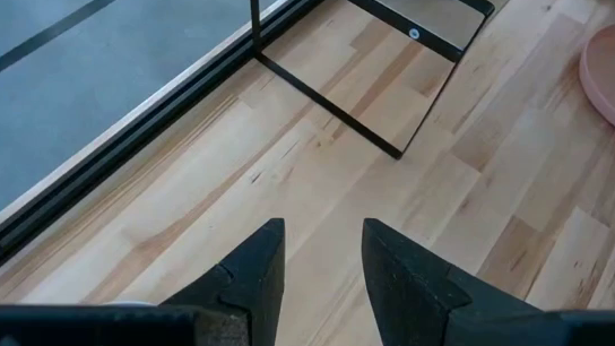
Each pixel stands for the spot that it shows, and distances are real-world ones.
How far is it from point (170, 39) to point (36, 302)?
4.909 ft

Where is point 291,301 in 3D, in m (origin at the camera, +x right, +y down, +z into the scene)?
(-0.014, 0.109, 0.310)

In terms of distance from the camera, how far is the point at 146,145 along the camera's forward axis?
1.196ft

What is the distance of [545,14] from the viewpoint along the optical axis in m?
0.492

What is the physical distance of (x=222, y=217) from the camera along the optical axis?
0.338m

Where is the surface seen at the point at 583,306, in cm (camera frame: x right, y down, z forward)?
(24.1, 11.7, 32.5)

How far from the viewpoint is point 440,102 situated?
1.360 feet

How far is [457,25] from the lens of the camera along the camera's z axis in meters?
0.254

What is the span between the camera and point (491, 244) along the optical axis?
1.130 ft

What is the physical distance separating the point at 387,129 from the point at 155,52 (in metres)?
1.427

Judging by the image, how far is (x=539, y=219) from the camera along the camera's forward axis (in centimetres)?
35.9

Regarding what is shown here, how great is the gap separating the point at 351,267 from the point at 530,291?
0.160 m

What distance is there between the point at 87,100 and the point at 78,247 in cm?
131.7

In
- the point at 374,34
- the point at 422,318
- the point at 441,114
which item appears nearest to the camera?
the point at 422,318

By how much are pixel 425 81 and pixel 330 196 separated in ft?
0.608

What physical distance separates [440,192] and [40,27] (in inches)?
74.26

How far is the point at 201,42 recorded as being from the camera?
5.142ft

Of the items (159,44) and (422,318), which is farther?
(159,44)

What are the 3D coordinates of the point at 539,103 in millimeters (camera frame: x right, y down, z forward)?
(265, -79, 423)

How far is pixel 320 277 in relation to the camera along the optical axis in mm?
321

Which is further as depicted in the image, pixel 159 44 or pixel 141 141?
pixel 159 44

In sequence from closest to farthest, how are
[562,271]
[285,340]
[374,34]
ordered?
1. [285,340]
2. [562,271]
3. [374,34]
